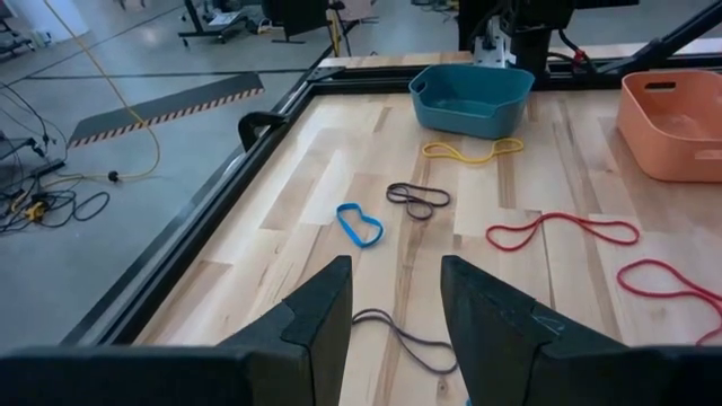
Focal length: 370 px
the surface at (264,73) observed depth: 3127 mm
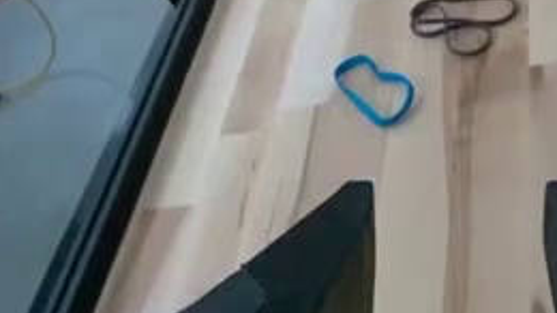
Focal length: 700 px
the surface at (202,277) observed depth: 433 mm
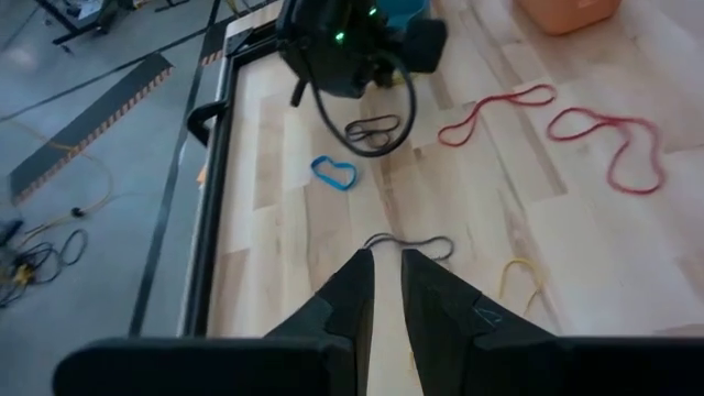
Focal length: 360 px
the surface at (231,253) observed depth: 445 mm
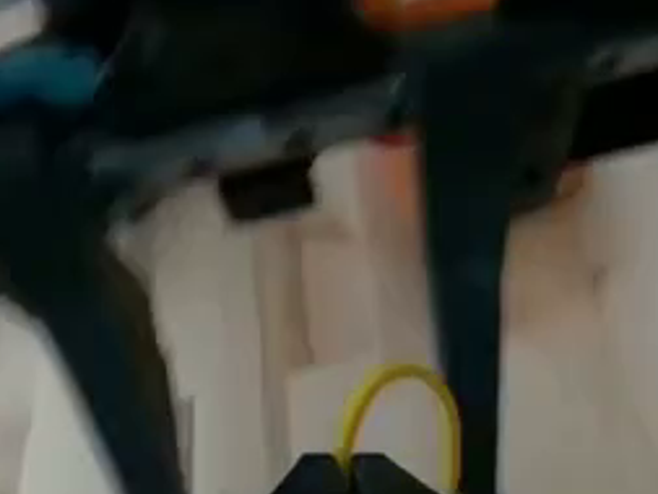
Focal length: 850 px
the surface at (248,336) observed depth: 389 mm
